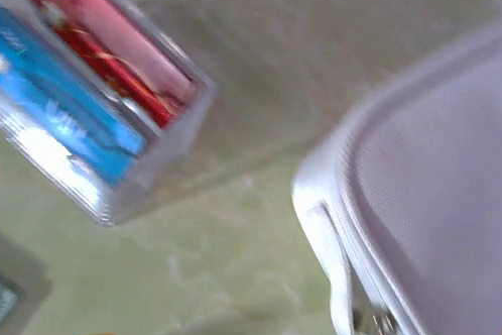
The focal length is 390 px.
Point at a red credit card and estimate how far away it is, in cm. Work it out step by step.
Location: (82, 13)
Endpoints: (85, 61), (127, 18)
Span in the image = sqrt((127 - 85)**2 + (61 - 18)**2) = 60 px
Physical span ~ 2.8 cm
Distance = focal length * physical span / span in the image = 390 * 2.8 / 60 = 18.2 cm
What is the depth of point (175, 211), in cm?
22.5
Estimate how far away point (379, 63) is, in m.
0.273
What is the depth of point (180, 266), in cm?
22.1
